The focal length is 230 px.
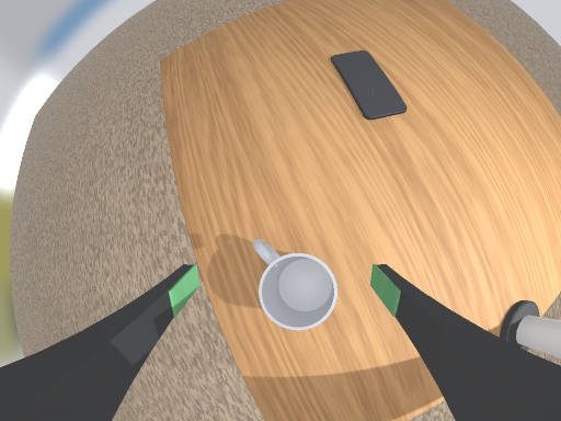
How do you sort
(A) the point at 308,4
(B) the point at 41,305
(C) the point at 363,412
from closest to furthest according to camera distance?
(C) the point at 363,412, (A) the point at 308,4, (B) the point at 41,305

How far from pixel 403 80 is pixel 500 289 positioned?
0.375 m

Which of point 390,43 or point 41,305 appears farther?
point 41,305

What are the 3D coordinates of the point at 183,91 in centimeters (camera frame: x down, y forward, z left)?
(-25.1, 40.9, 20.5)

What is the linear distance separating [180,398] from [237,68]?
56.45 inches

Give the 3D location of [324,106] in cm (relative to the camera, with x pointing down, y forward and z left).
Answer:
(-16.3, 33.0, -7.0)

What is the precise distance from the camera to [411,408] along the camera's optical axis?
197mm

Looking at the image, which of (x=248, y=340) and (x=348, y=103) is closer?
(x=248, y=340)

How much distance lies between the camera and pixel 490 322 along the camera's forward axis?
201 millimetres

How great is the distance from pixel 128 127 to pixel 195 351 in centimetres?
155.5

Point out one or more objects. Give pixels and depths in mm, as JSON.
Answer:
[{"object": "phone", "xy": [368, 84], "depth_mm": 317}, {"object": "mug", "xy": [295, 288], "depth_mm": 272}]

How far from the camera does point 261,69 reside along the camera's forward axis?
378 millimetres

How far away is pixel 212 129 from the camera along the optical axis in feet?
1.189

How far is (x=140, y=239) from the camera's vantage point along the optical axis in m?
1.103

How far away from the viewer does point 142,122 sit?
4.397ft

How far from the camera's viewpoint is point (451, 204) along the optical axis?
257mm

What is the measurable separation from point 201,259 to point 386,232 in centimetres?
25.5

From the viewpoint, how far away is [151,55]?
1.615 m
